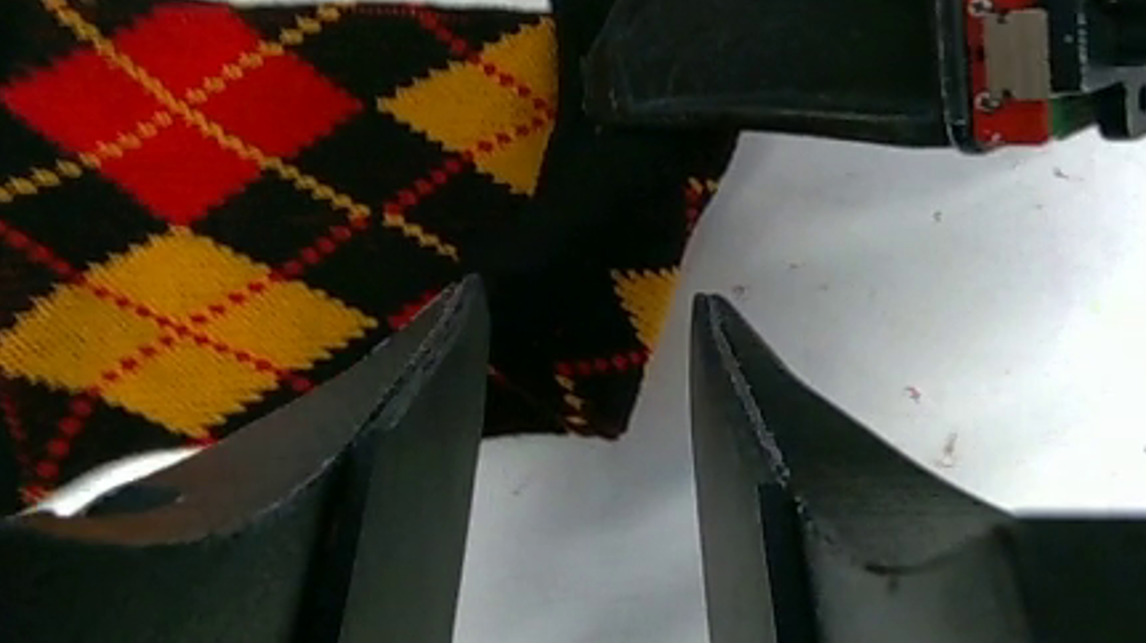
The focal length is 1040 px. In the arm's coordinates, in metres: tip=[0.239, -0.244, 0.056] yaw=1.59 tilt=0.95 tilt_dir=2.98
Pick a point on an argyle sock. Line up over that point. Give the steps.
Argyle sock: pixel (97, 216)
Where the gripper would land: (542, 298)
Gap right in the picture ≈ -0.076 m
Gap up in the picture ≈ 0.013 m
Picture right, in the arm's axes = (cos(yaw), sin(yaw)) = (cos(1.59), sin(1.59)) = (-0.019, 1.000)
Picture up, in the arm's axes = (-sin(yaw), cos(yaw)) = (-1.000, -0.019)
Move = gap right × picture right + gap up × picture up = -0.076 × (-0.019, 1.000) + 0.013 × (-1.000, -0.019) = (-0.012, -0.076) m
Goal = tip + move = (0.239, -0.244) + (-0.012, -0.076) = (0.227, -0.320) m
Distance to move = √((-0.012)² + (-0.076)²) = 0.077 m
Lined up already (within 0.02 m)? 0.077 ≥ 0.02, so no
